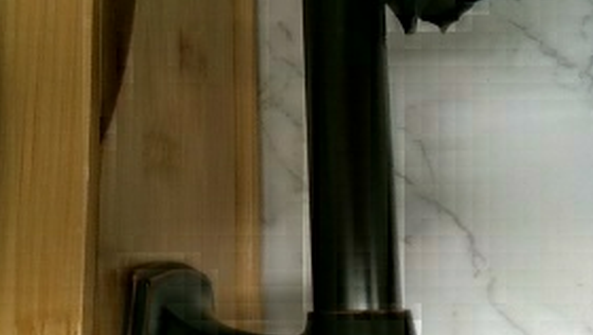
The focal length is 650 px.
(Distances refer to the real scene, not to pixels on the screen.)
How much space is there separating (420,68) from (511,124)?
0.120 feet

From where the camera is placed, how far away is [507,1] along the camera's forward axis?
22.9cm

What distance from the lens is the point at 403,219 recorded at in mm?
230

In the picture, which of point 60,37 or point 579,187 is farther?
point 579,187

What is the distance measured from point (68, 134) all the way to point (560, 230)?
163 mm

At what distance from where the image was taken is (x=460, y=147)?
229 mm

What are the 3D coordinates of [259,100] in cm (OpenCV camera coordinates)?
(-1.4, -2.6, 24.9)

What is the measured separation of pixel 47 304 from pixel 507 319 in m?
0.15

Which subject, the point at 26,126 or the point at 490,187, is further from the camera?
the point at 490,187

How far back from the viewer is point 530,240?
0.723ft

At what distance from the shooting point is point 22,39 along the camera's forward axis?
0.13m

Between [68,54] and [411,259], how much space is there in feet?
0.46

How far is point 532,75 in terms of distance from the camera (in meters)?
0.23

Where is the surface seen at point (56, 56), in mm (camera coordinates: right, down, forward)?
(-48, -22, 129)

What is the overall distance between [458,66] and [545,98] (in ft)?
0.10

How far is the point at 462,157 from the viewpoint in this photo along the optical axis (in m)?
0.23

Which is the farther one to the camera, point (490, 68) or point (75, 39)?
point (490, 68)

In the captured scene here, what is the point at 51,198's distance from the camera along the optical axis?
0.12 metres

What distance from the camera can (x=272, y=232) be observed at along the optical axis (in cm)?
24.0

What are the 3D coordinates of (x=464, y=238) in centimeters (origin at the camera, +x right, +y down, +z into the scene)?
(5.7, 2.4, 22.5)
